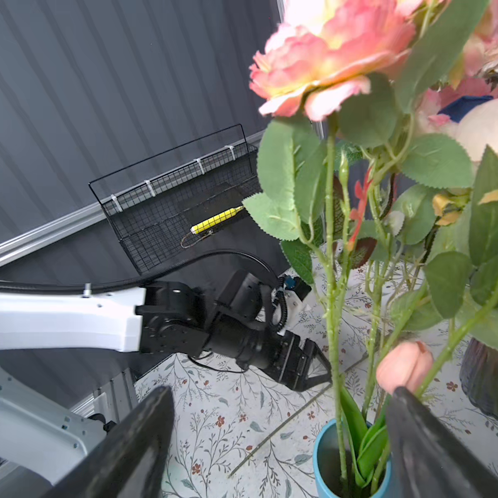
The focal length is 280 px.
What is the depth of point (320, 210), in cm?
16.3
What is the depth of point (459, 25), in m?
0.115
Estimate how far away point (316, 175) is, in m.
0.156
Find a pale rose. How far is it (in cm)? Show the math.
Location: (335, 40)
Edge pixels: (254, 60), (400, 60)
Span in pixels = 400 - 254 = 146 px
True span: about 6.6 cm
Distance from the camera = focal length * true span / span in pixels = 280 * 6.6 / 146 = 12.7 cm
